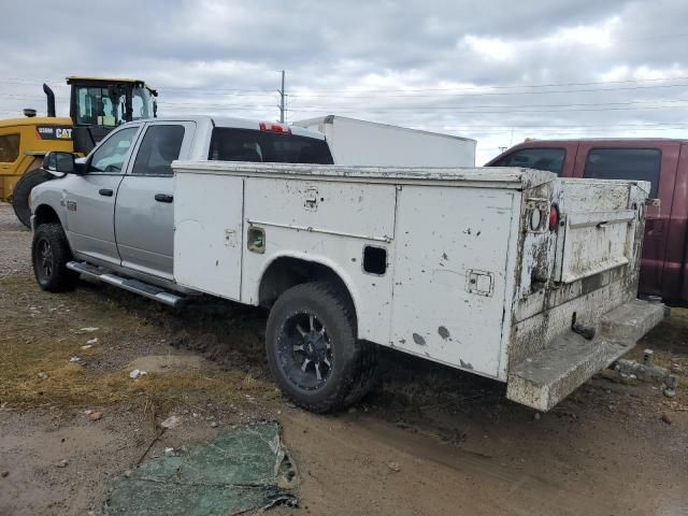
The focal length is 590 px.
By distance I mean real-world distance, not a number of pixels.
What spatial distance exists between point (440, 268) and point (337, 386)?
1132 millimetres

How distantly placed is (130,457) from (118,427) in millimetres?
400

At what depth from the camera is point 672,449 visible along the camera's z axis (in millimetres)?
3656

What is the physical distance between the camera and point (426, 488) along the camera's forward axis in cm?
309

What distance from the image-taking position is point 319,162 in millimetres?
5754

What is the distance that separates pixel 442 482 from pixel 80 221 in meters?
4.85

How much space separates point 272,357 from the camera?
4156mm

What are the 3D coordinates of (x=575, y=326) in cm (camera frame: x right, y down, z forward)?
(140, 41, 357)

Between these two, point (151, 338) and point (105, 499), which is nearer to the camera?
point (105, 499)

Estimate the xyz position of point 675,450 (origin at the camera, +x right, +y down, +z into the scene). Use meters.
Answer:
(2.04, 1.19, 3.64)

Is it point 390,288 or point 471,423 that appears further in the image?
point 471,423

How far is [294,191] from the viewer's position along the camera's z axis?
3775 millimetres

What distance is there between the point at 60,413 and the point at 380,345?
211 centimetres

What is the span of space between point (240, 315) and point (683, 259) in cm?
431

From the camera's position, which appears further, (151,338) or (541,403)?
(151,338)

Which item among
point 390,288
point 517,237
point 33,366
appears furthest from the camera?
point 33,366

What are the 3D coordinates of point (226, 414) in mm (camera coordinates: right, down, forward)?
(-768, 1021, 3865)

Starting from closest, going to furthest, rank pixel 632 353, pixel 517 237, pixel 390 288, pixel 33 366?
pixel 517 237
pixel 390 288
pixel 33 366
pixel 632 353

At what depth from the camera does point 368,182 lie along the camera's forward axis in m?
3.30

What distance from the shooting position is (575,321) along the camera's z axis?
359 cm

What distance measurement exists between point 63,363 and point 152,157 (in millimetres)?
1970

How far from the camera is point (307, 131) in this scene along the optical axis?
582 cm

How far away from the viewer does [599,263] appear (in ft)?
12.4
